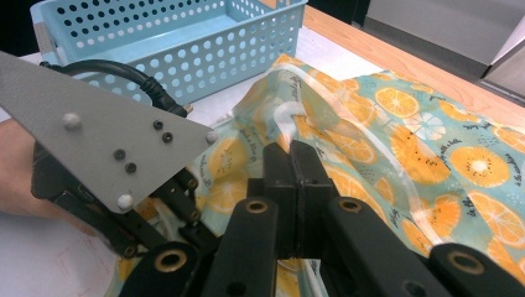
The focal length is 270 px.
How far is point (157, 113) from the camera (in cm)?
11.8
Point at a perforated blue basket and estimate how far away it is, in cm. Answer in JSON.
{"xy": [201, 43], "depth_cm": 28.5}
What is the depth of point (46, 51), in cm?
26.6
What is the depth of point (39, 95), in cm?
8.9
